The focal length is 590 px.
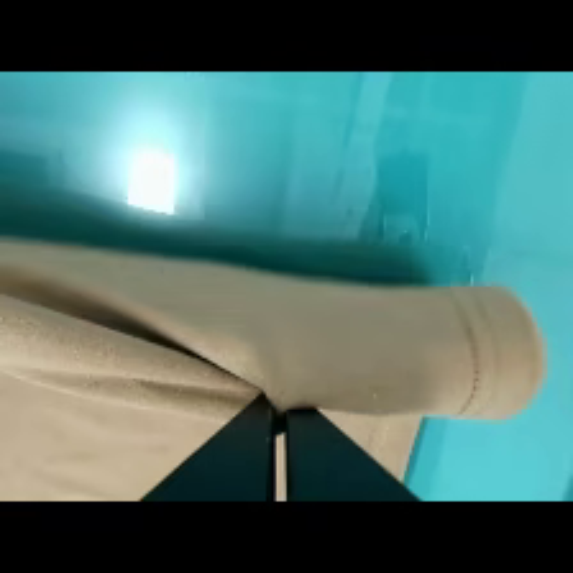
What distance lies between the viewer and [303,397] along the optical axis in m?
0.154

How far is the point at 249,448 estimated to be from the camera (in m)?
0.125

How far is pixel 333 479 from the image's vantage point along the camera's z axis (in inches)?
4.34

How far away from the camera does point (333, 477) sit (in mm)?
111

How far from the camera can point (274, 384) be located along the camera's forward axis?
161 mm

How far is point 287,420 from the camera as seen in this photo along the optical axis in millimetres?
144

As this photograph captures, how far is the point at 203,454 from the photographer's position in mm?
123

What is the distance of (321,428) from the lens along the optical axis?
0.444 ft

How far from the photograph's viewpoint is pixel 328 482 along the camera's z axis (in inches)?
4.31
